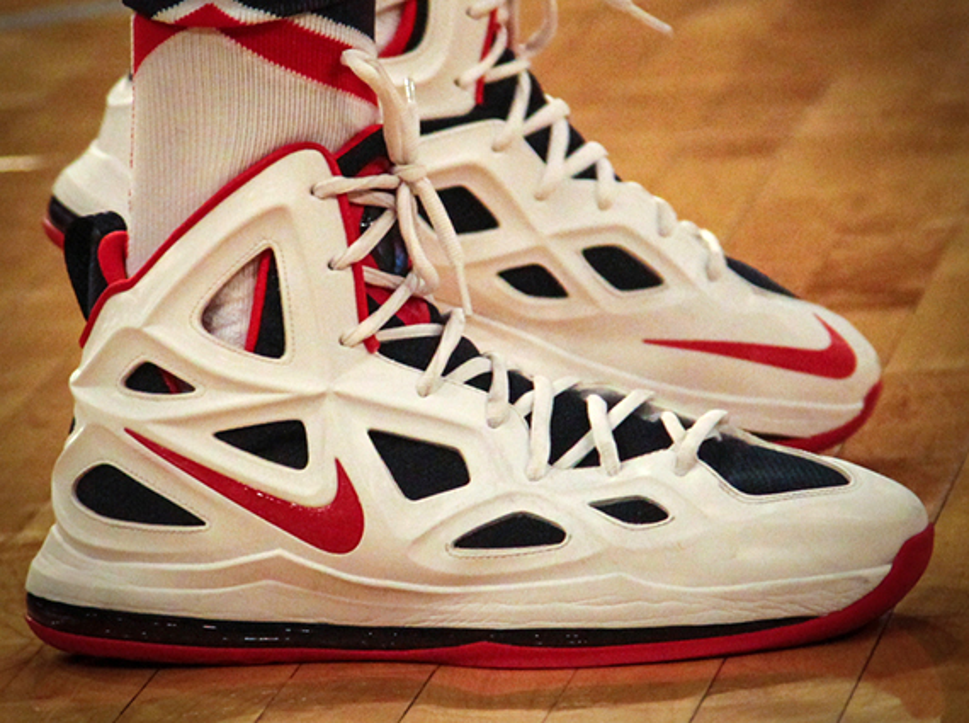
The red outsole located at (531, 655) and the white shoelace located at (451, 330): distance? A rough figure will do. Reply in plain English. Roughly 12 cm.
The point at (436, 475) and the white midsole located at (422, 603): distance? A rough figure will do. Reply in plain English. Roughly 5 cm.
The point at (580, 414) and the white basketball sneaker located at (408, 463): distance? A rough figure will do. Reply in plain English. Roughly 7 cm.
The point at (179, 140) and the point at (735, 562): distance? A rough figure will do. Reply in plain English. Roughly 25 cm.
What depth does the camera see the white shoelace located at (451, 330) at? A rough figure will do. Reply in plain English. 78 cm or so.
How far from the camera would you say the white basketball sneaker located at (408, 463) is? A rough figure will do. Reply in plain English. It's roughly 76 cm from the lens.
